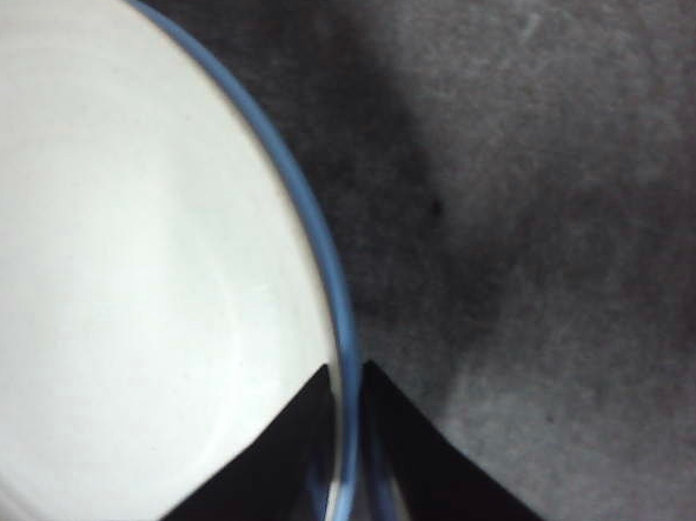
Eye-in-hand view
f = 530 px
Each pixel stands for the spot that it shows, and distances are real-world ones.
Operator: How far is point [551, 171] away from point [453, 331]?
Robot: 4.4 cm
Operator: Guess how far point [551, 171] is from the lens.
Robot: 11.6 cm
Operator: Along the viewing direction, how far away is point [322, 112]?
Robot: 13.6 cm
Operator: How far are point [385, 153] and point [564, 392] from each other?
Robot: 7.0 cm
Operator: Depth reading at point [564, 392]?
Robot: 12.2 cm
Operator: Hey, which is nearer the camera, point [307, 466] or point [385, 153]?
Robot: point [307, 466]
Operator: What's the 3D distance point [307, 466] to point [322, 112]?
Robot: 8.8 cm
